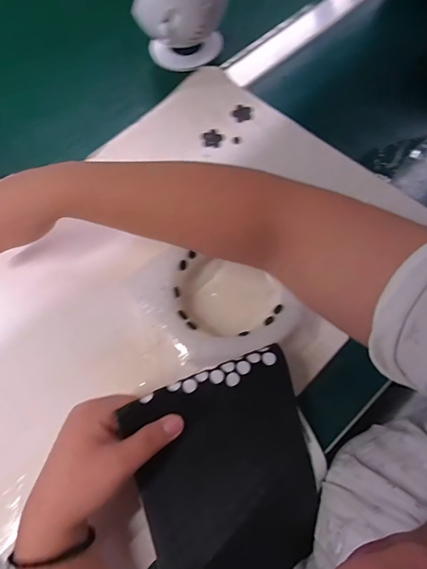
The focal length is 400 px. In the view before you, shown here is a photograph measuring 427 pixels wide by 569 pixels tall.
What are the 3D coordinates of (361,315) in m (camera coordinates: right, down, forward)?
(0.103, 0.022, 0.277)

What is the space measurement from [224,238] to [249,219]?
3.0 centimetres

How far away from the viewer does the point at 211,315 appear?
1.239 ft

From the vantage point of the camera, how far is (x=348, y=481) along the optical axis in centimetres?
29.7

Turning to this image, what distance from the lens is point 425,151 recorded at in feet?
1.49

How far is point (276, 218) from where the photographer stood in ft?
0.96

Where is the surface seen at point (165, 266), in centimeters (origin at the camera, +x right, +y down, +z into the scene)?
(-4.4, -1.7, 36.4)

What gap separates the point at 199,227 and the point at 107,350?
14.5cm

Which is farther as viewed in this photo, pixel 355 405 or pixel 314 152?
pixel 314 152

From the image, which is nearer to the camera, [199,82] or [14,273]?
[14,273]

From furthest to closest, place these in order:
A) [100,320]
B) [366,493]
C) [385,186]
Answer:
[385,186]
[100,320]
[366,493]

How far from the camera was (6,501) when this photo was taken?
0.33 m

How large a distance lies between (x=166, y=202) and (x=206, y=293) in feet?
0.34

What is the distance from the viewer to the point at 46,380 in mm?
369

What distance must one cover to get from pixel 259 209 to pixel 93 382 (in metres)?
0.22

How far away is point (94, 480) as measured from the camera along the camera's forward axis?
26.0cm

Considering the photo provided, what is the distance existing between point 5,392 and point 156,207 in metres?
0.22

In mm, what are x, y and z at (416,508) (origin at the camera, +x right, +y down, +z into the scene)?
(116, 128, 231)

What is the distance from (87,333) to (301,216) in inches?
8.94

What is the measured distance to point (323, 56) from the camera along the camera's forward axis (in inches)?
20.26

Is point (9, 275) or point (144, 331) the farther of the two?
point (9, 275)

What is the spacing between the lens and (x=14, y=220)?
0.35 m

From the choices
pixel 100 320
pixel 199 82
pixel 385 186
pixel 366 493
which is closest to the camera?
pixel 366 493
